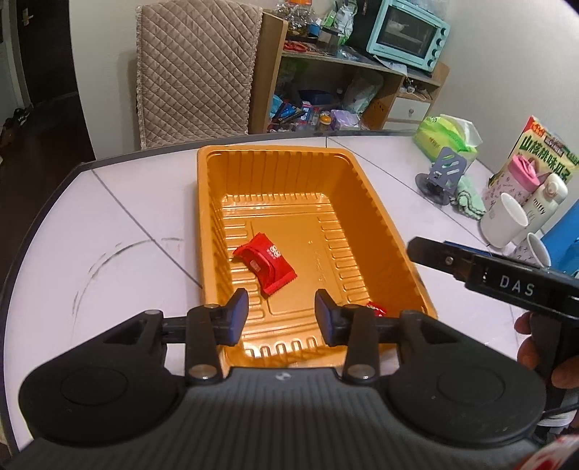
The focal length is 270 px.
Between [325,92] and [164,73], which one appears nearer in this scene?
[164,73]

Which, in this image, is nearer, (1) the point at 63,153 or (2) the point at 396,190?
(2) the point at 396,190

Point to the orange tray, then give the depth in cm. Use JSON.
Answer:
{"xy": [376, 204], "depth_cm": 31.5}

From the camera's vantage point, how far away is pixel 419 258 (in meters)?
0.185

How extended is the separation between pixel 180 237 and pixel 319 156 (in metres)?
0.213

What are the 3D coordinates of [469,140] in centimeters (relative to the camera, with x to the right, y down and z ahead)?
(42.2, -20.1, 48.2)

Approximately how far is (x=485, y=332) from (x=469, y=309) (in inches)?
1.95

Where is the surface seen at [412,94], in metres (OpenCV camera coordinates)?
(0.611, -0.635, 1.059)

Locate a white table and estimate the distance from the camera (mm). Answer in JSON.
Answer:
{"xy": [108, 235], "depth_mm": 290}

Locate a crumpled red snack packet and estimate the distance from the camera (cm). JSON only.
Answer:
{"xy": [266, 267], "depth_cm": 27.9}

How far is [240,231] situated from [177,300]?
0.376ft

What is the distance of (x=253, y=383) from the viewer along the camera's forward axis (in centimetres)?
5.7

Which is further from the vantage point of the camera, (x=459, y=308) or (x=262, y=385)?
(x=459, y=308)

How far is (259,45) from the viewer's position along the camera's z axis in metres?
0.786

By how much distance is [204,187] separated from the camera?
27.6cm

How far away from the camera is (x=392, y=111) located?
1.089 metres

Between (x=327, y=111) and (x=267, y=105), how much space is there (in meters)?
0.376

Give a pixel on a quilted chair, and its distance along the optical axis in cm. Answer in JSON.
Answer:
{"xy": [195, 68], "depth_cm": 78.6}

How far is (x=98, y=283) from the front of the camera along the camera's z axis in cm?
25.0

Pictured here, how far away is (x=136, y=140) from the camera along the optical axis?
1150 millimetres

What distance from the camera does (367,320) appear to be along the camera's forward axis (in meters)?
0.091
